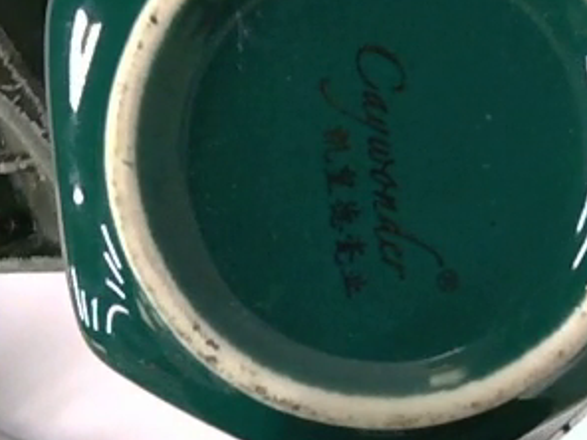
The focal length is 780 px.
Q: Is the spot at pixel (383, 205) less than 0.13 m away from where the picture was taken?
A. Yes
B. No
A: A.
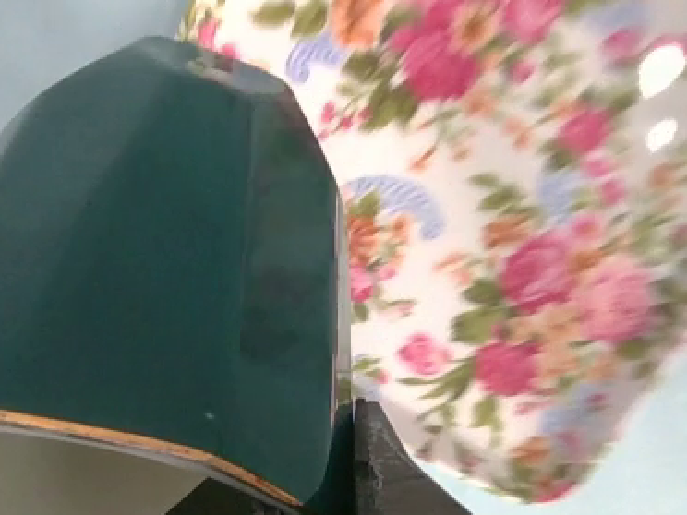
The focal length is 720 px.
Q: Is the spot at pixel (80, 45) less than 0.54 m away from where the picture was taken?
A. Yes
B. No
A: A.
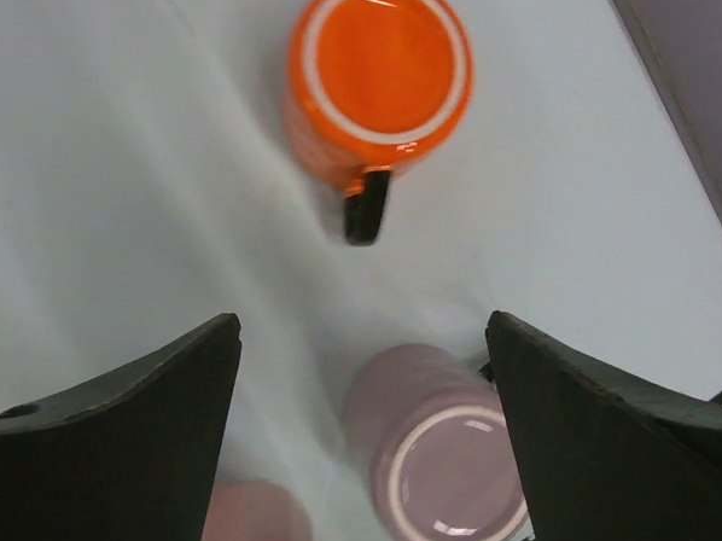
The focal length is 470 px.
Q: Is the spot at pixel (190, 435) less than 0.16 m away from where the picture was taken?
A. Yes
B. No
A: A.
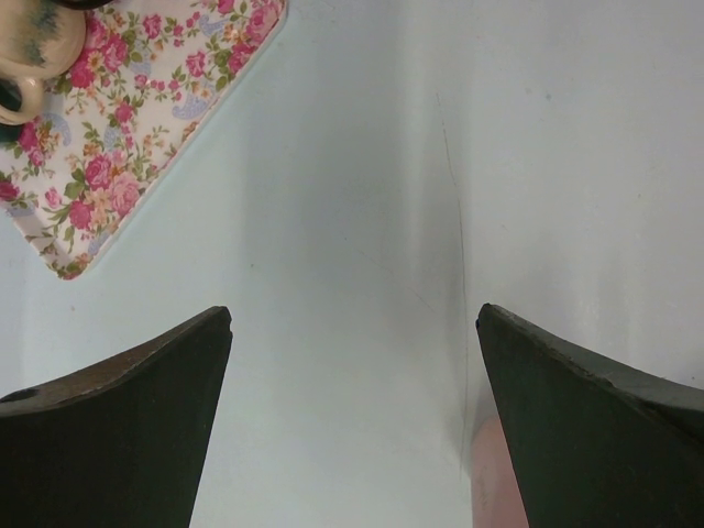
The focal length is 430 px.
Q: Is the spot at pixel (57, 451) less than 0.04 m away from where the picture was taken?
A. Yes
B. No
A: B.
